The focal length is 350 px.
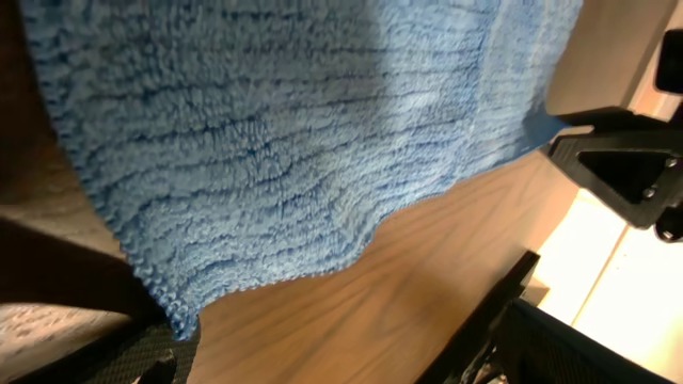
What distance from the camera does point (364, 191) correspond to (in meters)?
0.13

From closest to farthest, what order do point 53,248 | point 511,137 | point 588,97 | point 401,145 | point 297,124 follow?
1. point 53,248
2. point 297,124
3. point 401,145
4. point 511,137
5. point 588,97

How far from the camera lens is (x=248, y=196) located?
87mm

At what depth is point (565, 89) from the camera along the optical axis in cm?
32.5

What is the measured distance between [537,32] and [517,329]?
17.8 centimetres

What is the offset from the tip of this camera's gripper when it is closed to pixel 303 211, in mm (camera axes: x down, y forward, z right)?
(-28, 9, -11)

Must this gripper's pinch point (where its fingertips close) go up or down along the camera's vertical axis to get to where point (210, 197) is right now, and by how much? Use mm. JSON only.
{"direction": "up", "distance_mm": 32}

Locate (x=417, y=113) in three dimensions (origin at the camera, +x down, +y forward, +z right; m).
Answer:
(-0.031, 0.138, 0.029)

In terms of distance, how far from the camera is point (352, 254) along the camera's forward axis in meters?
0.14

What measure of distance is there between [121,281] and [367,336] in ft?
0.52

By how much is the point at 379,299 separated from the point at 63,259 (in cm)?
15.7

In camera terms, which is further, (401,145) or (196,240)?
(401,145)

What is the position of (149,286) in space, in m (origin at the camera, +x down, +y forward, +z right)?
(0.022, 0.079, -0.045)

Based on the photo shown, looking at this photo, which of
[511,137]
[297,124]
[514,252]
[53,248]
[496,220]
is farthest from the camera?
[514,252]

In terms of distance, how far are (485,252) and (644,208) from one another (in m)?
0.16

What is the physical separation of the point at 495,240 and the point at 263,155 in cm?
34.6

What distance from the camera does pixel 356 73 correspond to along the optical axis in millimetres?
102

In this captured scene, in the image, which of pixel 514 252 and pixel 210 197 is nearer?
pixel 210 197

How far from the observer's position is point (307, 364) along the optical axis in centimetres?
16.5

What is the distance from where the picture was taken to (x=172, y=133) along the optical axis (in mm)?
69

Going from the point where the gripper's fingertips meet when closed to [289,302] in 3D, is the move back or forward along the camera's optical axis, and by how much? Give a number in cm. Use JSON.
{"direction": "forward", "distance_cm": 3.8}

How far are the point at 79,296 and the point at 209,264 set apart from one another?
27 millimetres

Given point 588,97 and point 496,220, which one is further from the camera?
point 588,97

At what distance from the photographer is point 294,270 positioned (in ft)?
0.37

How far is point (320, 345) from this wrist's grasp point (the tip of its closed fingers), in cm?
8.3

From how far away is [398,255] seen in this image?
193 mm

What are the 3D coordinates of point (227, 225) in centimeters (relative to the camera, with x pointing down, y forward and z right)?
(0.8, 8.6, -2.9)
